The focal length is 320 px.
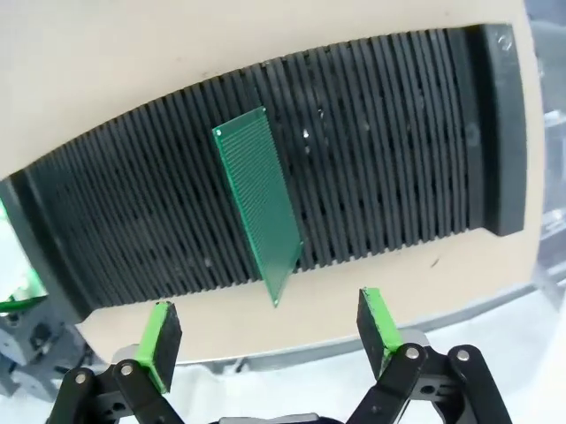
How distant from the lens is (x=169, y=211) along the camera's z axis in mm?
260

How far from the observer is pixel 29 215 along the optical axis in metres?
0.247

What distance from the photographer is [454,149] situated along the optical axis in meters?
0.228

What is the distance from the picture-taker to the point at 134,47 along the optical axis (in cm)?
22.2

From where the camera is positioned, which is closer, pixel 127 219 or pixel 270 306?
pixel 127 219

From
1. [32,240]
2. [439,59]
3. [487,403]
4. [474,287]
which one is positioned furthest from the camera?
[474,287]

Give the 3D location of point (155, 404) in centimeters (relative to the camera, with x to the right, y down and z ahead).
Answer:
(-3.6, 5.2, 7.4)

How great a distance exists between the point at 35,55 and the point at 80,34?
0.202ft

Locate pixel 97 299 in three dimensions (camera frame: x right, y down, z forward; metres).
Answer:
(-0.206, 0.089, 0.304)

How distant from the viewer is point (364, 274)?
305mm

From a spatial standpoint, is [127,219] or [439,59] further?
[127,219]

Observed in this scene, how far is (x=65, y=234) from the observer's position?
0.271 m

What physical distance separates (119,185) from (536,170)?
400mm

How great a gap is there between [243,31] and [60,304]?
326 mm

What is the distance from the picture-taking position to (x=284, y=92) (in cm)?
21.8

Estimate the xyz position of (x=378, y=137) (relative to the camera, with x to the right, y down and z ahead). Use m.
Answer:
(0.070, -0.061, 0.229)

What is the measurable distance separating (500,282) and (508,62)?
0.251 m

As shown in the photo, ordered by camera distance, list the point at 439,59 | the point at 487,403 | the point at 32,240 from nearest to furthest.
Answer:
the point at 487,403 < the point at 439,59 < the point at 32,240

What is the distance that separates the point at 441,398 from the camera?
88mm

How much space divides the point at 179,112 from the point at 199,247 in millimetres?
116

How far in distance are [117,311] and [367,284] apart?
0.930 ft

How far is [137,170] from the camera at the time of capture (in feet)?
0.806
